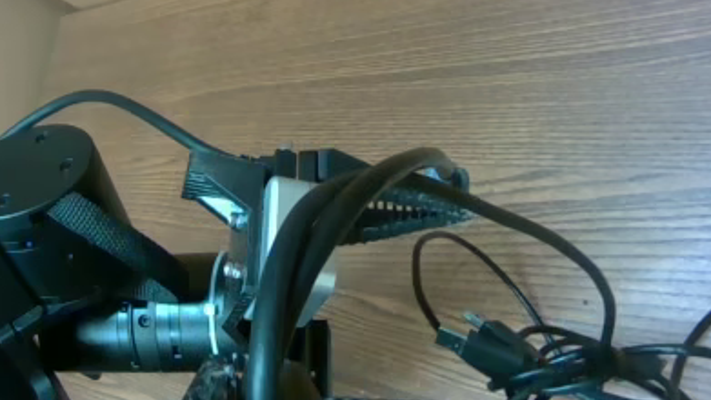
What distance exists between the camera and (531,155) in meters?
0.494

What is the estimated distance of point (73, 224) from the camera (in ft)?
0.692

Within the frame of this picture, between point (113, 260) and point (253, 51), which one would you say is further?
point (253, 51)

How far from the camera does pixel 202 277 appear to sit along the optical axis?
263 mm

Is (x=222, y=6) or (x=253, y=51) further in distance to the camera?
(x=222, y=6)

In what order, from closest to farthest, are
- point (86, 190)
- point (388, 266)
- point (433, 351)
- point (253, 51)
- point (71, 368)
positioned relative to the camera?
point (86, 190) < point (71, 368) < point (433, 351) < point (388, 266) < point (253, 51)

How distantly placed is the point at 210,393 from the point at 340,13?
1.952 ft

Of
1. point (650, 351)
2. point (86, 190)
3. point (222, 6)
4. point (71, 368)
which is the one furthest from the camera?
point (222, 6)

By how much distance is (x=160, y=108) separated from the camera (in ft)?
2.497

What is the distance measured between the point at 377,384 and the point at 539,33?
326 millimetres

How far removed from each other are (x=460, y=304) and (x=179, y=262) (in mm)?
289

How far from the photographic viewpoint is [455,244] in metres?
0.511

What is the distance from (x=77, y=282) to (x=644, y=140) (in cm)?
39.7

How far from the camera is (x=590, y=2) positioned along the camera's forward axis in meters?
0.492

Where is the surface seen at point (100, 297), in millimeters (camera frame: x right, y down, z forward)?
(-108, 41, 239)

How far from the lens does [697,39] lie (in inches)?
17.69

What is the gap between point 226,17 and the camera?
0.727m

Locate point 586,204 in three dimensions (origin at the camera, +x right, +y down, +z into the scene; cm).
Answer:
(16.8, 0.3, 46.5)

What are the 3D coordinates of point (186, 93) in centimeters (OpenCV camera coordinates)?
(-22.0, -13.8, 73.9)

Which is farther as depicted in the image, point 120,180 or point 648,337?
point 120,180

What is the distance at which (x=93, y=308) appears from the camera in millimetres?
255

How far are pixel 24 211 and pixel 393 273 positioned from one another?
37.3 cm

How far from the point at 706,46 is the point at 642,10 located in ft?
0.174
